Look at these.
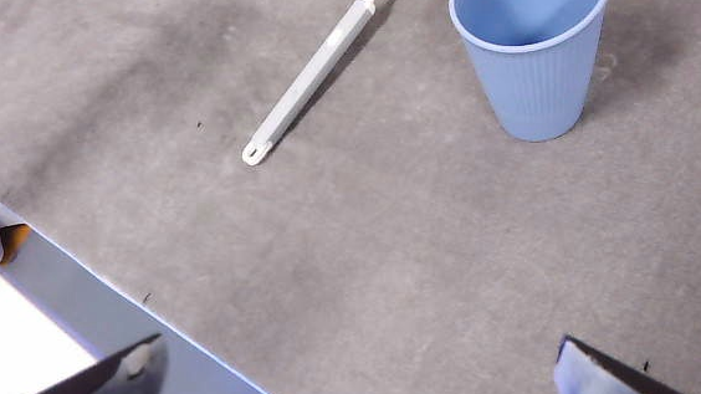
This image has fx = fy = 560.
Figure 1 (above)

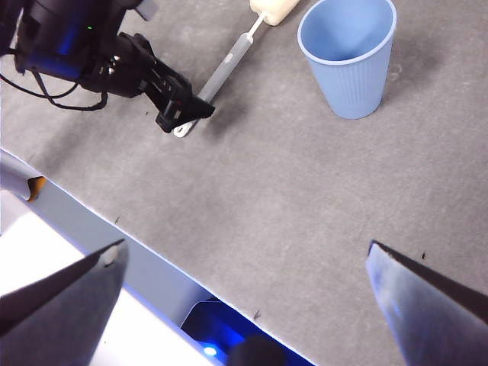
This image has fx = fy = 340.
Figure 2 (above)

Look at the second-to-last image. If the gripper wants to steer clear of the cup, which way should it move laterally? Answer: Left.
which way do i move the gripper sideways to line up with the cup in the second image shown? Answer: Right.
